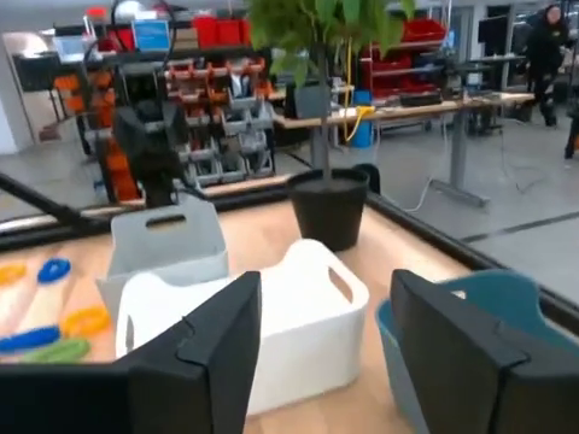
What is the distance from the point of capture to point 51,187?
134.00 inches

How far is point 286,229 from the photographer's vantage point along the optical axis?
2.144ft

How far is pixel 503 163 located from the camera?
3.844 m

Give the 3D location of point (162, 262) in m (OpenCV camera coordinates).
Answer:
(-0.183, 0.065, 0.557)

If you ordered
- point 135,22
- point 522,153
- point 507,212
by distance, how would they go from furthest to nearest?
point 522,153
point 507,212
point 135,22

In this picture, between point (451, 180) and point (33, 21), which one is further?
point (33, 21)

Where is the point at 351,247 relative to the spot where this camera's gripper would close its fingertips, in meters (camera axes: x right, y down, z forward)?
(0.081, 0.026, 0.458)

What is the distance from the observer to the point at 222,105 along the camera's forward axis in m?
2.266

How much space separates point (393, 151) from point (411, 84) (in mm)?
1216

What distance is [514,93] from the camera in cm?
279.4

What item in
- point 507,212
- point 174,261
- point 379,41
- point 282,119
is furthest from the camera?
point 507,212

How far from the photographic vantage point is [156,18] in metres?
2.037

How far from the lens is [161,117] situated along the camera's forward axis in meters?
0.541

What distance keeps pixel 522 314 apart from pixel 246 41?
219.8 centimetres

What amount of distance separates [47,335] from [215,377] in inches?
17.43

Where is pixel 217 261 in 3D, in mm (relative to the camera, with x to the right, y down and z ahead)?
(-72, 44, 391)

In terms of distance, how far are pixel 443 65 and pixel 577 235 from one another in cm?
363.7

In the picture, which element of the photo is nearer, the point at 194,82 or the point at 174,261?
the point at 174,261

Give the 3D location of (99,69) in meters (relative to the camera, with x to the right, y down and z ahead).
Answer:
(-1.209, -0.940, 2.453)

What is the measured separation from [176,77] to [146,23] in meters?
0.300

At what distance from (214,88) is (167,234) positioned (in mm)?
1867

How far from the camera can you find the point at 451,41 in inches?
207.07

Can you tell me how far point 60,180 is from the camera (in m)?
3.642

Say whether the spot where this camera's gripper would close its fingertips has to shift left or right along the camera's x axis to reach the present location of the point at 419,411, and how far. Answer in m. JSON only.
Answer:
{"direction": "right", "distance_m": 0.080}

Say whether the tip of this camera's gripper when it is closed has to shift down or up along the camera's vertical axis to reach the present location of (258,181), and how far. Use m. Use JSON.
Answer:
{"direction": "up", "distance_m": 0.101}

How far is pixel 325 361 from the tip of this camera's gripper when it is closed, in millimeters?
216

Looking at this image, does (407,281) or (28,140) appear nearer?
(407,281)
